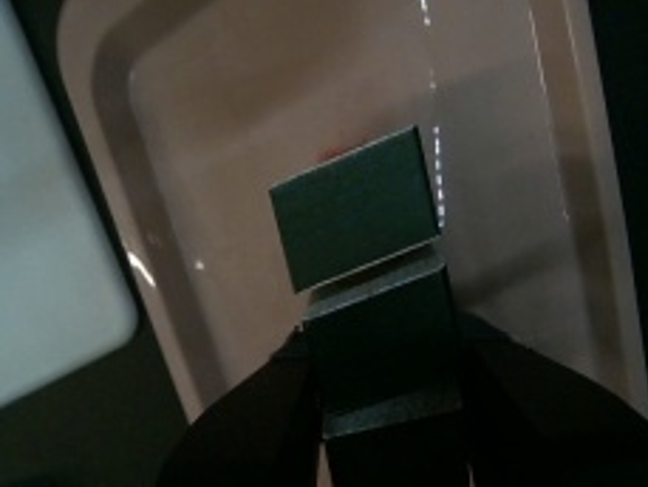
Prompt: Identify the one closer to the camera: the dark green sushi roll or the pink tray.
Response: The dark green sushi roll, it seems.

Prompt: How long is the dark green sushi roll? Use inches.
Response: Probably 1.3 in.

Prompt: Could you tell me how far apart the dark green sushi roll at pixel (363, 222) and the pink tray at pixel (210, 92) really are? Use inches.
Response: Straight line: 3.8 in.

